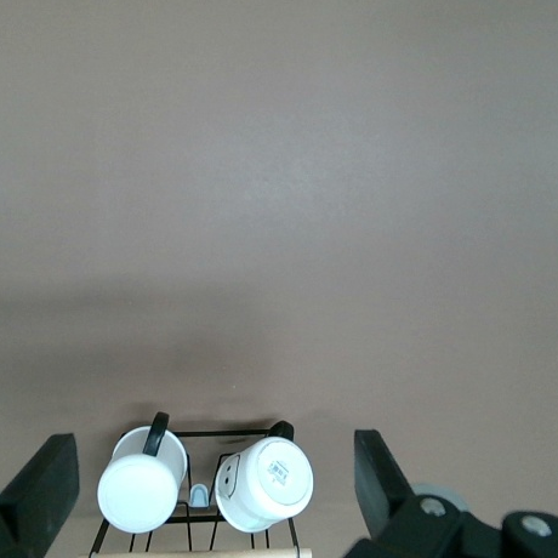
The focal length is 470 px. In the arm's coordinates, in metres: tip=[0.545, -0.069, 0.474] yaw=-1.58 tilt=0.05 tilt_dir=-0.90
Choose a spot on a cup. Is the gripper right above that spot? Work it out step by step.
Cup: at (138, 488)
Where the gripper would land: (223, 283)
Offset right in the picture ≈ -0.095 m
Offset up in the picture ≈ -0.205 m
Picture right, in the arm's axes = (cos(yaw), sin(yaw)) = (cos(-1.58), sin(-1.58)) = (-0.009, -1.000)
Picture up, in the arm's axes = (-sin(yaw), cos(yaw)) = (1.000, -0.009)
Move = offset right × picture right + offset up × picture up = -0.095 × (-0.009, -1.000) + (-0.205) × (1.000, -0.009) = (-0.204, 0.097) m
Goal = tip + move = (0.545, -0.069) + (-0.204, 0.097) = (0.341, 0.028) m
Length of the move = √((-0.204)² + 0.097²) = 0.226 m
Lined up (within 0.02 m)? 0.226 ≥ 0.02, so no
